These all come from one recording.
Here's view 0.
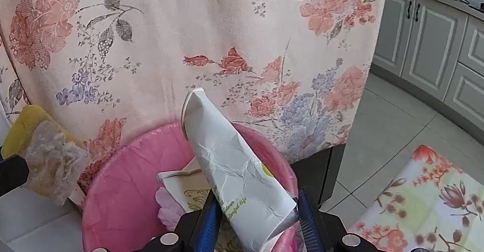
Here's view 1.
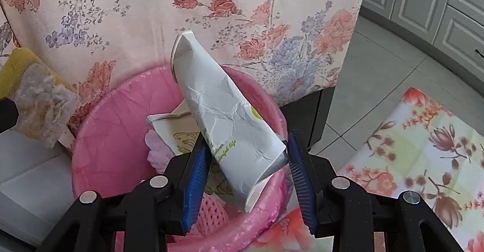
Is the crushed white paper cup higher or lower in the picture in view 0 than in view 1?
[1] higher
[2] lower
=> 2
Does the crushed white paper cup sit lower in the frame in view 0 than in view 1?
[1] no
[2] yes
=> 2
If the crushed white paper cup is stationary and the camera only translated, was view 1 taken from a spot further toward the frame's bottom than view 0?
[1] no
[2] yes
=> 2
